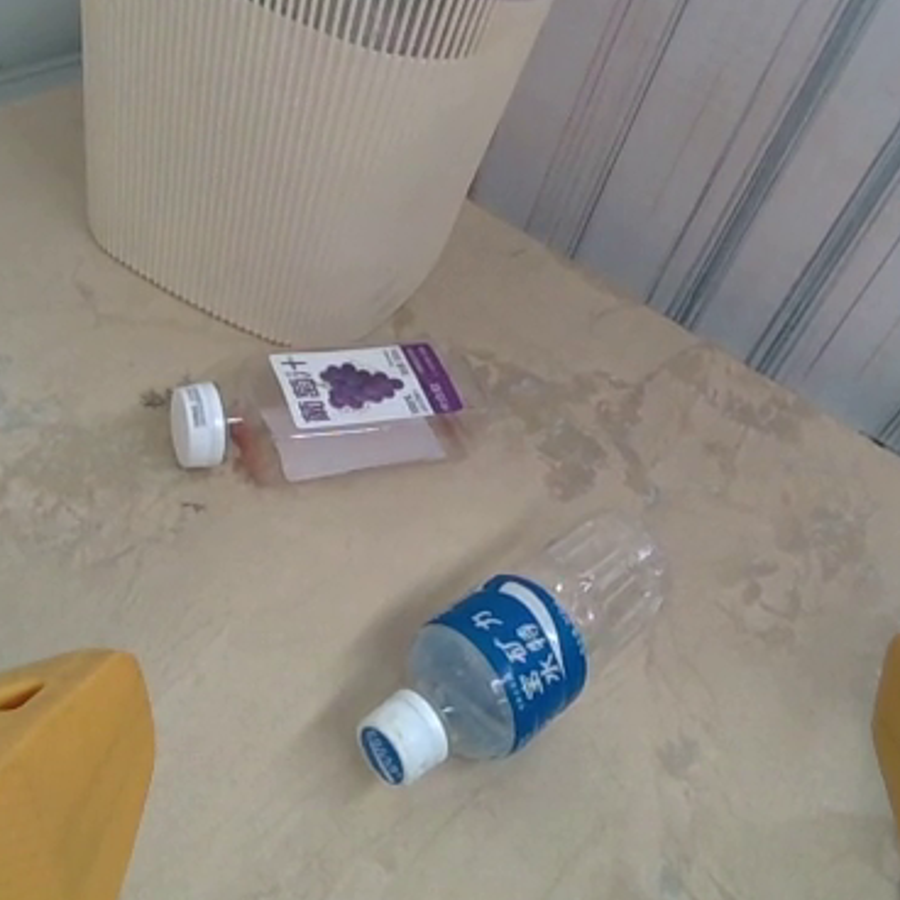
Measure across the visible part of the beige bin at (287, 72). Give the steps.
True span ≈ 23.1 cm
Opposite edges: (84, 48), (531, 48)
Apparent span = 531 - 84 = 447 px
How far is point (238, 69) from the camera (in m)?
0.435
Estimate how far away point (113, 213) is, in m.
0.548
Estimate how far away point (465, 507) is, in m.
0.509
